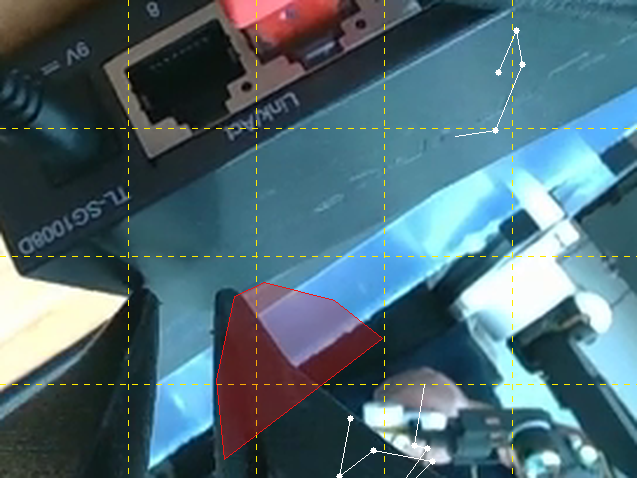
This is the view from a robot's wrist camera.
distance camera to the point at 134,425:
0.096 metres
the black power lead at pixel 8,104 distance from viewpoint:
0.084 metres
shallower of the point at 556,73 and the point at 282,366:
the point at 282,366
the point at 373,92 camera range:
0.106 metres
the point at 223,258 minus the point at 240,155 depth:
0.035 metres
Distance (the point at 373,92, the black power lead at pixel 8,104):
0.042 metres
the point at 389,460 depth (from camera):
0.085 metres
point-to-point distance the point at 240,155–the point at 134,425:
0.032 metres
